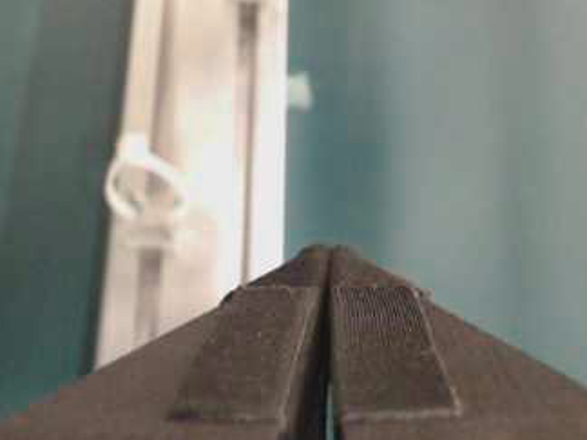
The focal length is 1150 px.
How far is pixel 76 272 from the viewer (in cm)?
41.7

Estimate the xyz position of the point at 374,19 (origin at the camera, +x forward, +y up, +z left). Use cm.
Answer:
(49.4, 8.6, -3.5)

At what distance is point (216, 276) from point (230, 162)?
0.162 ft

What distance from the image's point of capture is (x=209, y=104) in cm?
44.3

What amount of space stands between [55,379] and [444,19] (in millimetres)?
227

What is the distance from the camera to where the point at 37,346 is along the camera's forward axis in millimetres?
400

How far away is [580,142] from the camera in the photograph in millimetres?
459

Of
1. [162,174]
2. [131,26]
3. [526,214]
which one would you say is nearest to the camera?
[162,174]

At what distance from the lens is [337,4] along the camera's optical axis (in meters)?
0.499

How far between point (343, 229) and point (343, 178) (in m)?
0.024

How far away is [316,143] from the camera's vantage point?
1.490ft

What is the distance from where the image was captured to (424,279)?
0.420 m

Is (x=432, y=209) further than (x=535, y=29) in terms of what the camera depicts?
No

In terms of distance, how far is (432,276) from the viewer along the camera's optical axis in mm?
421

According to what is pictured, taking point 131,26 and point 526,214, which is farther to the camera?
point 131,26

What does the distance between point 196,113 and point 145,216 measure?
62mm

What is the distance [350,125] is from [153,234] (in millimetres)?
106

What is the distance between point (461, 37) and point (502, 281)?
122 mm

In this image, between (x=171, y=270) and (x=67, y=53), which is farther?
(x=67, y=53)

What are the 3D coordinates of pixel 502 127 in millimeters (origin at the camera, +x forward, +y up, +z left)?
(462, 37, -84)

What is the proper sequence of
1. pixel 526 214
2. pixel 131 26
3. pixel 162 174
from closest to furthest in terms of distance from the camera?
1. pixel 162 174
2. pixel 526 214
3. pixel 131 26

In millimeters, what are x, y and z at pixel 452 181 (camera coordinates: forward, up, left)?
(446, 15, -61)

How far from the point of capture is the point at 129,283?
1.291 feet
